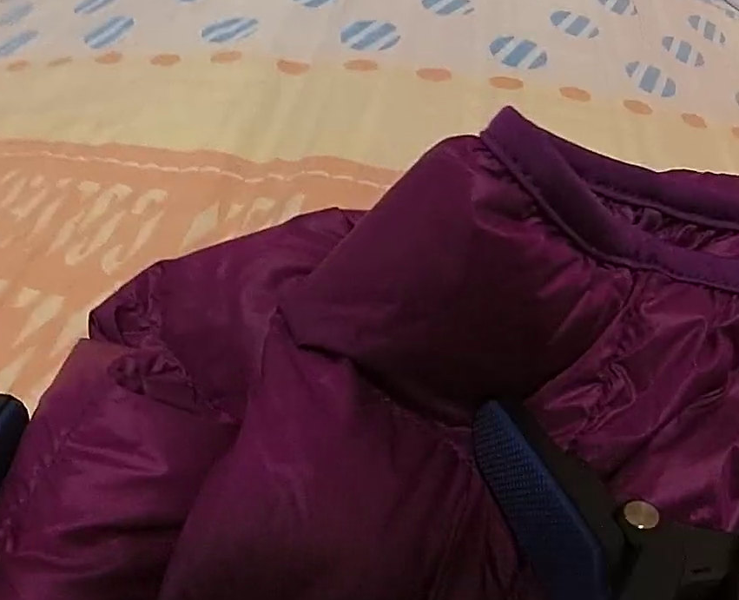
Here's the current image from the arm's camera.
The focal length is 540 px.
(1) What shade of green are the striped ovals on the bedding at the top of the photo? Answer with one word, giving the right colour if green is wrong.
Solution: Blue
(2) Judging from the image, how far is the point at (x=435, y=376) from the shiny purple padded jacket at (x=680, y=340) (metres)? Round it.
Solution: That's roughly 0.06m.
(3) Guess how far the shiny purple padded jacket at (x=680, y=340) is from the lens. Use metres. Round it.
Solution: Around 0.10m.
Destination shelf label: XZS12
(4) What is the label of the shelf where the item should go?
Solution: XZS12
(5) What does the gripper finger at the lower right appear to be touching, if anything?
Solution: The purple padded jacket
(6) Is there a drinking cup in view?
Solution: No, there isn't one
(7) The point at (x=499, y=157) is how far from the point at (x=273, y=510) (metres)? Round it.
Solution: I get 0.07m.
